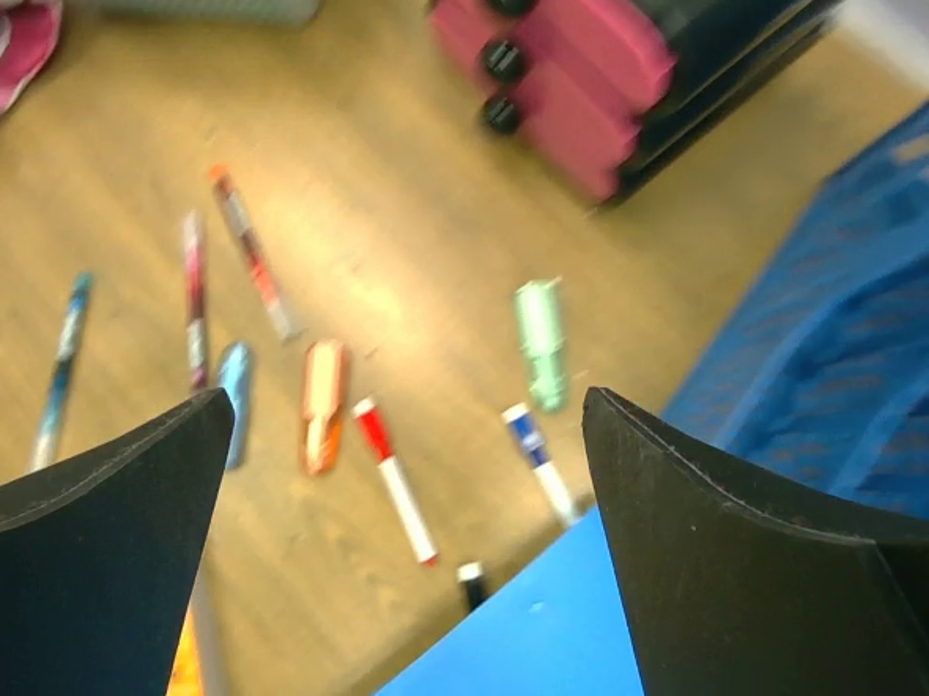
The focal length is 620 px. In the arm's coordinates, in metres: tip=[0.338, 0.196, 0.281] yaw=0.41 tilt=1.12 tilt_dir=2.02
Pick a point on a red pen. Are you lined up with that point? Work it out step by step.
Red pen: at (370, 421)
Where the gripper would land if it went straight down: (447, 448)
Offset right in the picture: about -0.049 m
Offset up in the picture: about 0.018 m
Picture right, in the arm's axes = (cos(yaw), sin(yaw)) = (cos(0.41), sin(0.41)) = (0.917, 0.399)
Picture up, in the arm's axes = (-sin(yaw), cos(yaw)) = (-0.399, 0.917)
Move = offset right * picture right + offset up * picture up = -0.049 * (0.917, 0.399) + 0.018 * (-0.399, 0.917) = (-0.052, -0.003) m
Goal = tip + move = (0.338, 0.196) + (-0.052, -0.003) = (0.286, 0.193) m
Distance to move = sqrt((-0.052)^2 + (-0.003)^2) = 0.052 m
Lined up (within 0.02 m)? 0.052 >= 0.02, so no
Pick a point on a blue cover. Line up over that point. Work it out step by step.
Blue cover: at (811, 385)
Where the gripper would land if it went straight down: (447, 448)
Offset right in the picture: about 0.204 m
Offset up in the picture: about 0.029 m
Picture right, in the arm's axes = (cos(yaw), sin(yaw)) = (cos(0.41), sin(0.41)) = (0.917, 0.399)
Picture up, in the arm's axes = (-sin(yaw), cos(yaw)) = (-0.399, 0.917)
Move = offset right * picture right + offset up * picture up = 0.204 * (0.917, 0.399) + 0.029 * (-0.399, 0.917) = (0.175, 0.108) m
Goal = tip + move = (0.338, 0.196) + (0.175, 0.108) = (0.513, 0.304) m
Distance to move = sqrt(0.175^2 + 0.108^2) = 0.206 m
Lined up before the move (within 0.02 m)? 0.206 >= 0.02, so no
